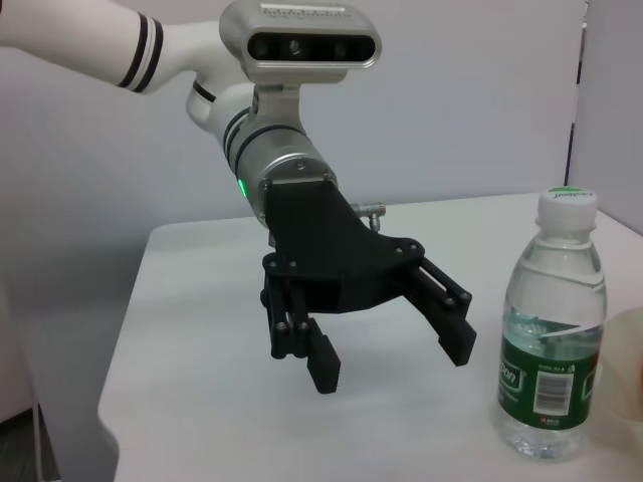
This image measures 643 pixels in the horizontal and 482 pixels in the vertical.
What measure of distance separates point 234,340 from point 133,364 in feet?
0.291

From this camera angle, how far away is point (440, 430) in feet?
1.441

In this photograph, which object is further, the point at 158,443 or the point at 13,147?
the point at 13,147

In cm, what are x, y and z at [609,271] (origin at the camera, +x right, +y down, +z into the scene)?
(30.4, 3.1, 66.4)

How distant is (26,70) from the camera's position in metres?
0.728

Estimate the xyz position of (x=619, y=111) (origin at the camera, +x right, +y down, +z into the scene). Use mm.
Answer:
(363, -164, 768)

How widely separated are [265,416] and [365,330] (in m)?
0.142

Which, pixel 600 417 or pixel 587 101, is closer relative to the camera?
pixel 600 417

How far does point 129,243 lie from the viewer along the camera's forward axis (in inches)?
32.95

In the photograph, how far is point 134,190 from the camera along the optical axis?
0.809 meters

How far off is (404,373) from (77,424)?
2.129 ft

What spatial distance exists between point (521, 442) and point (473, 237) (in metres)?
0.381

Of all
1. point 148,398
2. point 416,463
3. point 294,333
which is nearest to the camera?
point 294,333

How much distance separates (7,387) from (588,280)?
3.775 ft

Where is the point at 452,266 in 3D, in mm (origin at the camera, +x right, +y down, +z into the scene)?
(140, 27, 687)

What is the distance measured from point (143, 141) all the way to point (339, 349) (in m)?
0.415

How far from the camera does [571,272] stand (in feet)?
1.193

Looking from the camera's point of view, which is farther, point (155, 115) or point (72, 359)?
point (72, 359)

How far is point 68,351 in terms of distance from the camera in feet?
2.921

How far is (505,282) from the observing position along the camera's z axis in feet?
2.120

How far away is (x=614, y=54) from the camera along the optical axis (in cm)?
76.5

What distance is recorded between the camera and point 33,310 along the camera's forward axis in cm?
85.5

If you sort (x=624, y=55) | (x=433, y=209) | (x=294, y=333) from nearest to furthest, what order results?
(x=294, y=333), (x=624, y=55), (x=433, y=209)
